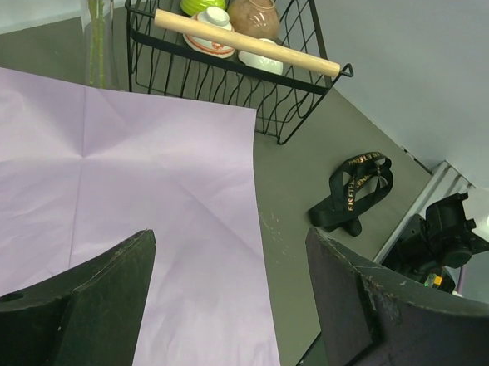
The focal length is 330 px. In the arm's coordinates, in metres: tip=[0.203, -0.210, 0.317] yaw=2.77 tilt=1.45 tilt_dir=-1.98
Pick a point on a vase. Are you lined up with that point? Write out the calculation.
Vase: at (96, 7)
Where the gripper would land if lowered vertically: (159, 340)
Error right in the picture: about -0.133 m
Error up in the picture: about 0.310 m
Picture right, in the arm's axes = (cos(yaw), sin(yaw)) = (cos(2.77), sin(2.77)) = (-0.932, 0.363)
Picture up, in the arm's axes = (-sin(yaw), cos(yaw)) = (-0.363, -0.932)
Move = error right * picture right + error up * picture up = -0.133 * (-0.932, 0.363) + 0.310 * (-0.363, -0.932) = (0.011, -0.337) m
Target = tip + move = (0.203, -0.210) + (0.011, -0.337) = (0.214, -0.547) m
Length of the move = sqrt(0.011^2 + (-0.337)^2) = 0.337 m
Lined up (within 0.02 m)? 0.337 >= 0.02, so no
